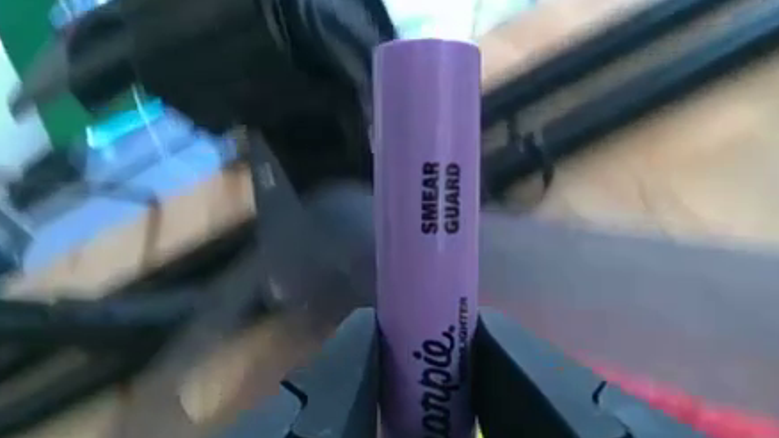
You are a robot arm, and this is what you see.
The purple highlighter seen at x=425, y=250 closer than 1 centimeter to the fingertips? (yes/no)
No
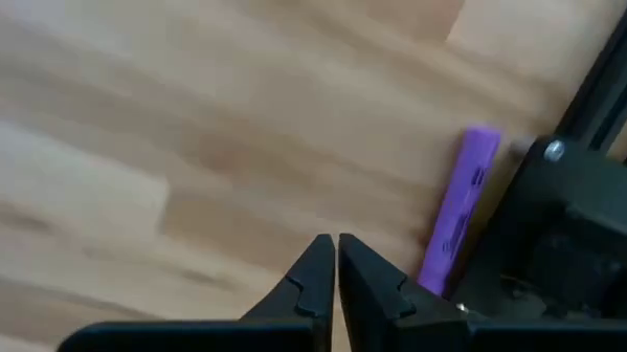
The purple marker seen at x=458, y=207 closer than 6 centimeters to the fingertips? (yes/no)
No
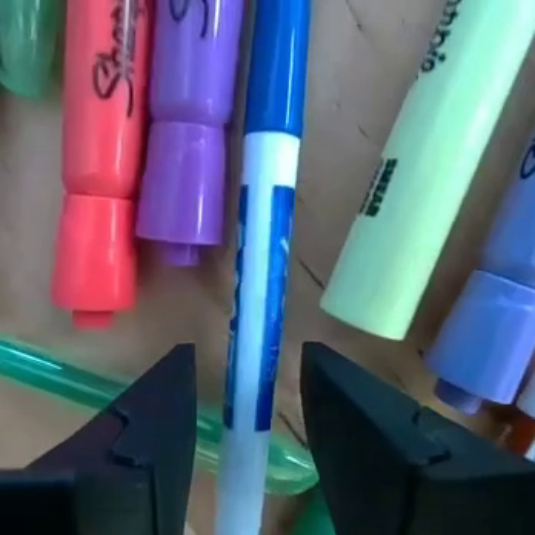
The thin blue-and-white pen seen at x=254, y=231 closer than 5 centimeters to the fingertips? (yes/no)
Yes
